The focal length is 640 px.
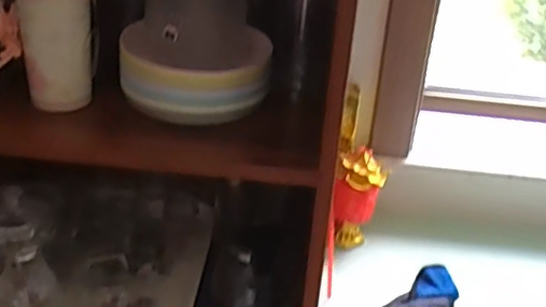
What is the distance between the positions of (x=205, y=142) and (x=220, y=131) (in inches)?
0.94

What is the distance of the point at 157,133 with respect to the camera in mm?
815

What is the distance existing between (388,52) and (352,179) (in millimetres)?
216

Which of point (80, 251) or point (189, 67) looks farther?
point (80, 251)

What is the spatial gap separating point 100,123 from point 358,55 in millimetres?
432

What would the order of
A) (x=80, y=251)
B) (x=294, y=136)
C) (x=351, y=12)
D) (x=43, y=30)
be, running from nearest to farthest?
(x=351, y=12) < (x=43, y=30) < (x=294, y=136) < (x=80, y=251)

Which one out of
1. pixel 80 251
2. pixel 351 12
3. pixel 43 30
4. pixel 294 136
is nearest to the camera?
pixel 351 12

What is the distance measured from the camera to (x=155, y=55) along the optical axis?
30.01 inches

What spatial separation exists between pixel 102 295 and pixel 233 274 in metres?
0.192

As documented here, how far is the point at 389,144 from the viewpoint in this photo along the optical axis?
109.2cm

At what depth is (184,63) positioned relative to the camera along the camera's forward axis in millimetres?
767

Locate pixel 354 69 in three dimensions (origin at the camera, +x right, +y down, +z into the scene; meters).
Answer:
(0.132, -0.135, 1.028)

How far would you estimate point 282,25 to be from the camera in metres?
0.796

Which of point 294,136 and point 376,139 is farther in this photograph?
point 376,139

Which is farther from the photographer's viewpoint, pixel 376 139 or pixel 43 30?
pixel 376 139

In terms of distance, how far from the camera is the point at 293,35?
0.801 meters

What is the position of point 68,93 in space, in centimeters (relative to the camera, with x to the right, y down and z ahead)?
(-24.1, -7.1, 76.0)

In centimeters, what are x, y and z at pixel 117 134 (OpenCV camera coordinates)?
(-19.2, -2.4, 80.1)

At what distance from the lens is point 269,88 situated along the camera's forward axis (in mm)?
822

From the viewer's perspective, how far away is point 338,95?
2.090 feet

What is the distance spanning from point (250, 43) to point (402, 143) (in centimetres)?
42.9

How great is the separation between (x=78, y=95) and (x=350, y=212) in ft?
1.495

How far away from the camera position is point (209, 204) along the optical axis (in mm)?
1066
